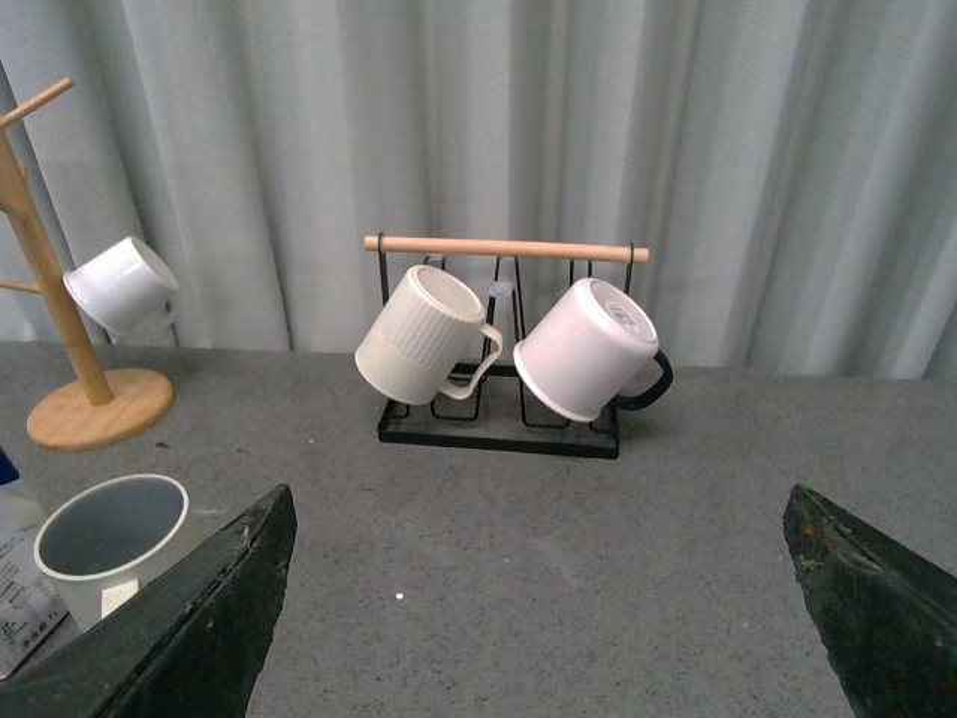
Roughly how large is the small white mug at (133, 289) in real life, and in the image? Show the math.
Real size ≈ 8.1 cm
Endpoints: (88, 315), (169, 269)
Size in pixels = √((169 - 88)² + (315 - 269)²) = 93 px
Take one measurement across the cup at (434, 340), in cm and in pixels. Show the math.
Real size ≈ 11.4 cm
Endpoints: (395, 400), (469, 289)
Size in pixels = √((469 - 395)² + (400 - 289)²) = 133 px
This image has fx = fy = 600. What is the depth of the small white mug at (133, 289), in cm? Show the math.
Distance from the camera = focal length × real size / size in pixels = 600 × 8.1 / 93 = 52.3 cm
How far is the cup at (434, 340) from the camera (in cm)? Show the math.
Distance from the camera = focal length × real size / size in pixels = 600 × 11.4 / 133 = 51.4 cm
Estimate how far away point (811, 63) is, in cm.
54.3
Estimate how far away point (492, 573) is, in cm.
43.0
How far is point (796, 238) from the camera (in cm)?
64.0
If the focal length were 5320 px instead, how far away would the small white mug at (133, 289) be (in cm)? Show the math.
Distance from the camera = focal length × real size / size in pixels = 5320 × 8.1 / 93 = 463.4 cm
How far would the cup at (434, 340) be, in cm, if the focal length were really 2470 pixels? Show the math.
Distance from the camera = focal length × real size / size in pixels = 2470 × 11.4 / 133 = 211.7 cm
